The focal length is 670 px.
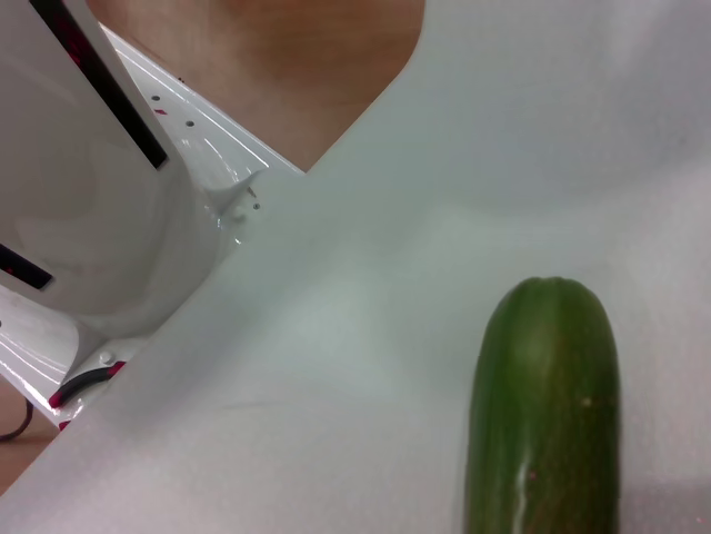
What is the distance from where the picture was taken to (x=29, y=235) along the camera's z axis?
55.7cm

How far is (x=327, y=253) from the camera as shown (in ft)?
0.803

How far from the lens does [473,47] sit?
0.877ft

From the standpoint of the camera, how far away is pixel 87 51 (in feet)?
1.583

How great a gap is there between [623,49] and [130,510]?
0.247 meters

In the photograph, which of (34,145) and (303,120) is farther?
(303,120)

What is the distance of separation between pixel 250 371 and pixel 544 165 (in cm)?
13.3

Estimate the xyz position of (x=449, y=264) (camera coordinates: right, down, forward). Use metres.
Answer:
(0.031, -0.002, 0.244)

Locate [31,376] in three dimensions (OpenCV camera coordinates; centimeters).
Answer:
(-35.2, 11.3, 72.1)

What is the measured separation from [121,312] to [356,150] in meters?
0.512

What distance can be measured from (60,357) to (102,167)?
0.835 ft

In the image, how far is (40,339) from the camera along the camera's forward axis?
0.725 meters

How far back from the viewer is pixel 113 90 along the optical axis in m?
0.526

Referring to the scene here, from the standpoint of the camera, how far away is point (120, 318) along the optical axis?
0.703 m

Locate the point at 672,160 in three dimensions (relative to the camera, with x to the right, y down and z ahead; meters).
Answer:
(0.116, -0.041, 0.255)

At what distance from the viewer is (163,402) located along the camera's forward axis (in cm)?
23.0

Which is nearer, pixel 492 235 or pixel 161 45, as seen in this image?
pixel 492 235

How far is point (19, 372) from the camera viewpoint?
0.724 metres

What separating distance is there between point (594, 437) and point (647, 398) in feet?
0.200

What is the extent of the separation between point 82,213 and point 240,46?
0.625 metres

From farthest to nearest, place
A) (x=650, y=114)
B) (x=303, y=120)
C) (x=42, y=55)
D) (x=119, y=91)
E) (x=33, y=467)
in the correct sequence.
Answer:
(x=303, y=120) → (x=119, y=91) → (x=42, y=55) → (x=650, y=114) → (x=33, y=467)

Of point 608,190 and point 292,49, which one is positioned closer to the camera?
point 608,190

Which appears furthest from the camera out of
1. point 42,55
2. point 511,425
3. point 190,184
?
point 190,184
